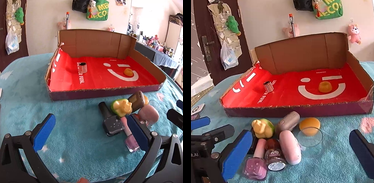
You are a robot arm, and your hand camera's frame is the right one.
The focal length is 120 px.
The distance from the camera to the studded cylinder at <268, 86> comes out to 36.2 cm.
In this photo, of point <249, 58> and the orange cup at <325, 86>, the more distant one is point <249, 58>.
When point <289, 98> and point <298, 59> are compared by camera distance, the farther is point <298, 59>.
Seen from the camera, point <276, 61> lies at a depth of 46.6 cm.
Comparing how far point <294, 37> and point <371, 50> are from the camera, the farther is point <371, 50>.
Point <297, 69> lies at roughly 45.7 cm from the camera.
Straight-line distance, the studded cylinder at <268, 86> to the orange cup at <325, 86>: 16.8 cm.
